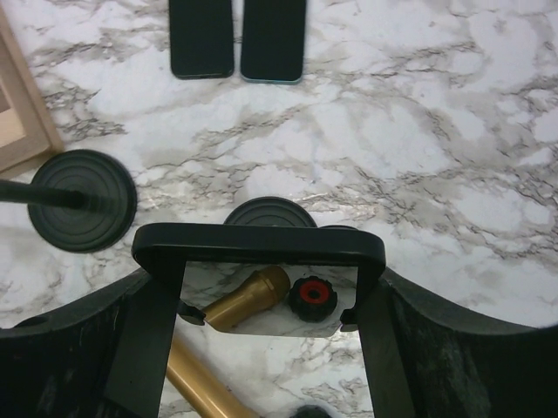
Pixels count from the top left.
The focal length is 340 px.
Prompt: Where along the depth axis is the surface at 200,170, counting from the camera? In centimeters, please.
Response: 37.6

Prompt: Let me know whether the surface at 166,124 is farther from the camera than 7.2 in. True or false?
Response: True.

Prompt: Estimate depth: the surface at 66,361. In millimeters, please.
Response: 66

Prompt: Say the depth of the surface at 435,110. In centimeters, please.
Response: 38.4

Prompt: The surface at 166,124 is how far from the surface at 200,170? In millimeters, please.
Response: 63

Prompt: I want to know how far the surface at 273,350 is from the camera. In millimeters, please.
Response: 369

